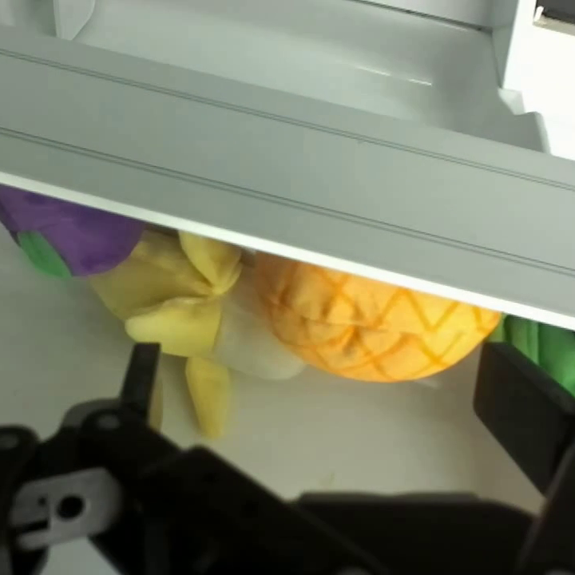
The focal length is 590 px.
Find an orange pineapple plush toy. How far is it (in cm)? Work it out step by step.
Pixel: (377, 332)
Edge pixels: (263, 304), (466, 355)
Size in pixels = sqrt((466 - 263)**2 + (355 - 304)**2) = 209 px
Physical size ~ 8.1 cm
Distance from the camera = focal length * physical size / size in pixels = 590 * 8.1 / 209 = 22.9 cm
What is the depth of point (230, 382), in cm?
33.4
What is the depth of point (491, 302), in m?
0.188
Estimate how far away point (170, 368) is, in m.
0.332
